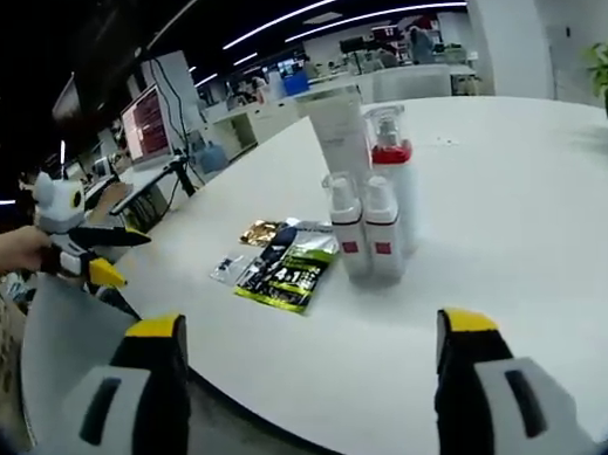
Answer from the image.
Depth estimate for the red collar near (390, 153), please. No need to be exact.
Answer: I'd say 0.21 m.
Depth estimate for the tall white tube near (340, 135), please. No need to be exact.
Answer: I'd say 0.23 m.
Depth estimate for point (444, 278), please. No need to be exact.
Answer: I'd say 0.23 m.
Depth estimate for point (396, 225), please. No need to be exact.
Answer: I'd say 0.21 m.
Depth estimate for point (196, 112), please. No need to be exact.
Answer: I'd say 3.53 m.
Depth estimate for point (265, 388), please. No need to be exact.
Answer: I'd say 0.20 m.
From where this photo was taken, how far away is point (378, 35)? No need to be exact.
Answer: Depth: 3.52 m.
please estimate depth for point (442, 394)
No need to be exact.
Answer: The camera is 0.07 m from point (442, 394).
